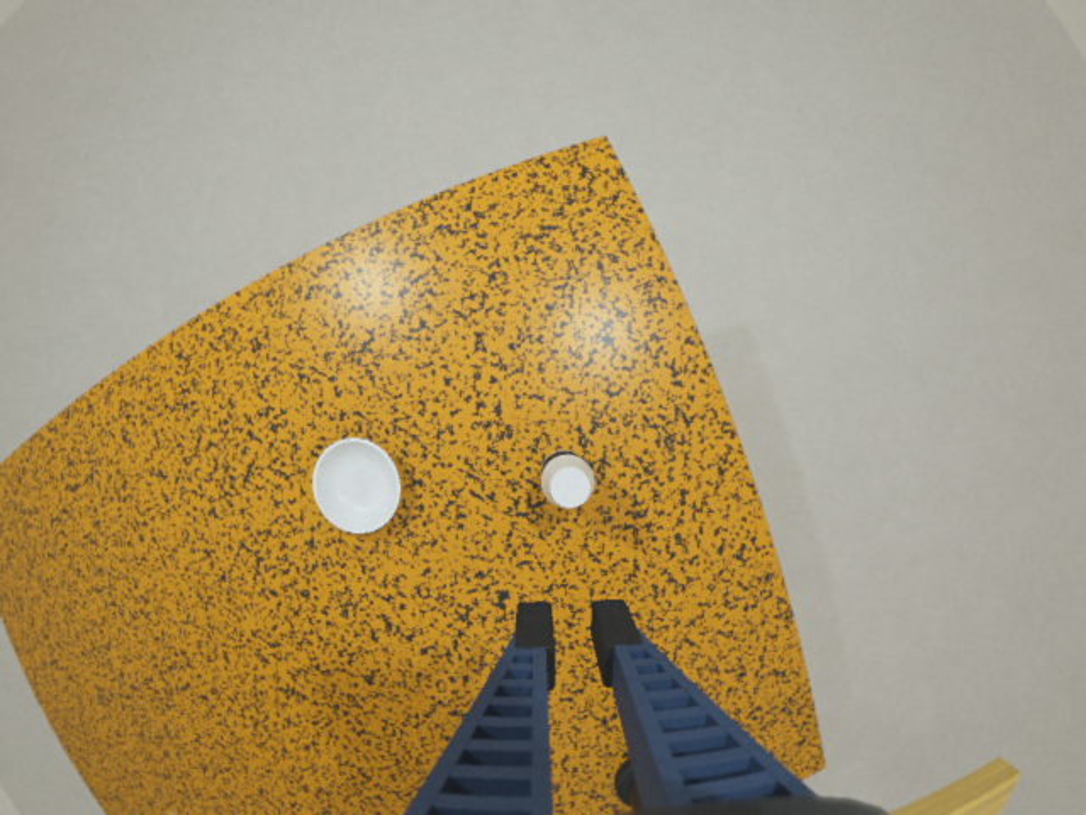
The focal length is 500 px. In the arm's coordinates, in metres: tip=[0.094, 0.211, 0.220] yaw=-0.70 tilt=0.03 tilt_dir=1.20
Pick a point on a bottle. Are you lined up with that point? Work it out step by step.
Bottle: at (565, 479)
Going straight down, the gripper lands at: (552, 494)
Error right in the image: about 0.010 m
Error up in the image: about 0.014 m
Image right, in the arm's axes = (cos(yaw), sin(yaw)) = (cos(-0.70), sin(-0.70)) = (0.765, -0.644)
Image up, in the arm's axes = (-sin(yaw), cos(yaw)) = (0.644, 0.765)
Move = error right * image right + error up * image up = 0.010 * (0.765, -0.644) + 0.014 * (0.644, 0.765) = (0.017, 0.004) m
New position = tip + move = (0.094, 0.211) + (0.017, 0.004) = (0.111, 0.215) m
Distance to move = sqrt(0.017^2 + 0.004^2) = 0.017 m
Lined up (within 0.02 m)? 0.017 < 0.02, so yes
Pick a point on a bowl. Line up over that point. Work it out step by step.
Bowl: at (357, 486)
Going straight down, the gripper lands at: (552, 494)
Error right in the image: about -0.196 m
Error up in the image: about -0.009 m
Image right, in the arm's axes = (cos(yaw), sin(yaw)) = (cos(-0.70), sin(-0.70)) = (0.765, -0.644)
Image up, in the arm's axes = (-sin(yaw), cos(yaw)) = (0.644, 0.765)
Move = error right * image right + error up * image up = -0.196 * (0.765, -0.644) + (-0.009) * (0.644, 0.765) = (-0.156, 0.119) m
New position = tip + move = (0.094, 0.211) + (-0.156, 0.119) = (-0.062, 0.330) m
Distance to move = sqrt((-0.156)^2 + 0.119^2) = 0.196 m
Lined up already (within 0.02 m)? 0.196 >= 0.02, so no
